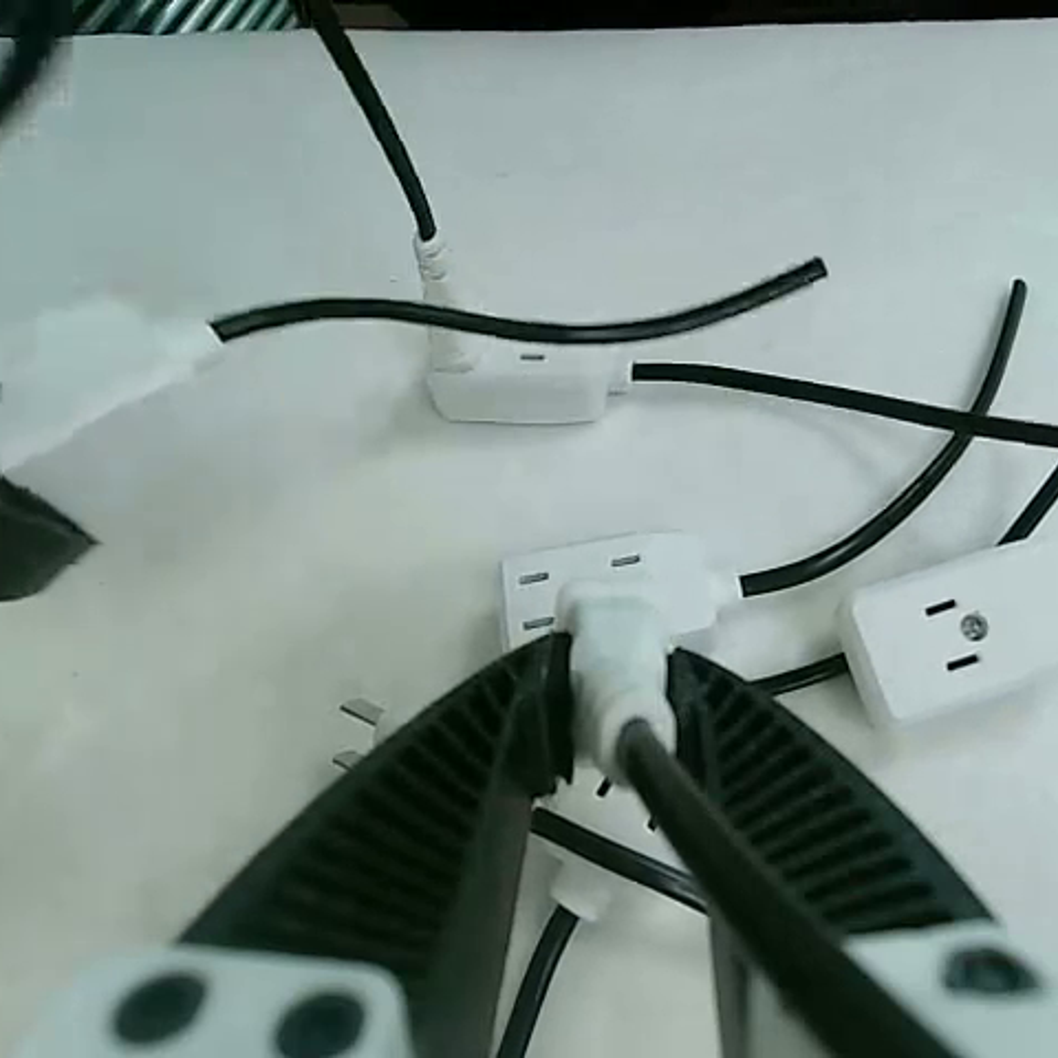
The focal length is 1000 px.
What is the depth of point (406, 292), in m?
0.32
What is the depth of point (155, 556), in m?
0.28
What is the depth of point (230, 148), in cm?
37.8
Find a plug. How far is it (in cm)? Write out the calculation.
Pixel: (948, 638)
Edge pixels: (950, 563), (992, 698)
Span in the image = sqrt((992 - 950)^2 + (698 - 563)^2) = 141 px
Real span: about 2.9 cm
Depth = focal length * real span / span in the image = 1000 * 2.9 / 141 = 20.6 cm
